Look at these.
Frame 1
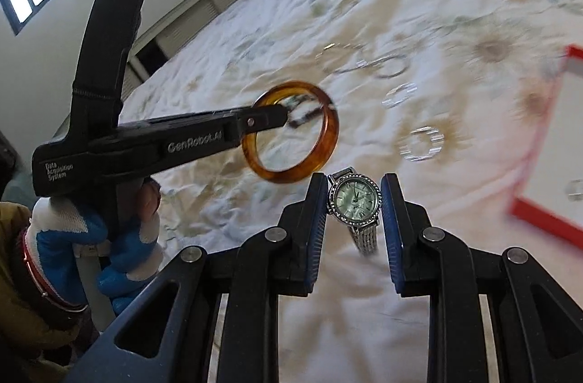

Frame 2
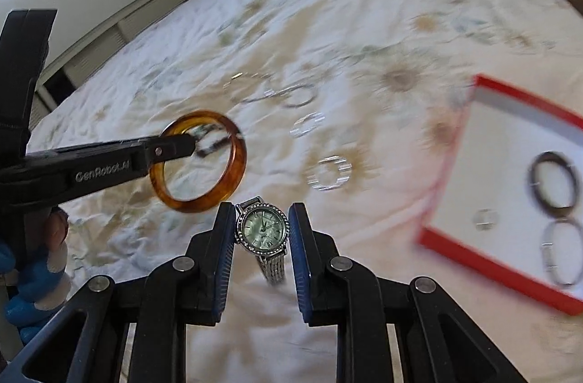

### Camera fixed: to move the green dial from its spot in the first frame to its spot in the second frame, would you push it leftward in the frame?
yes

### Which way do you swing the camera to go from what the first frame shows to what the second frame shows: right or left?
right

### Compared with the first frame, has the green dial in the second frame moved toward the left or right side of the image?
left

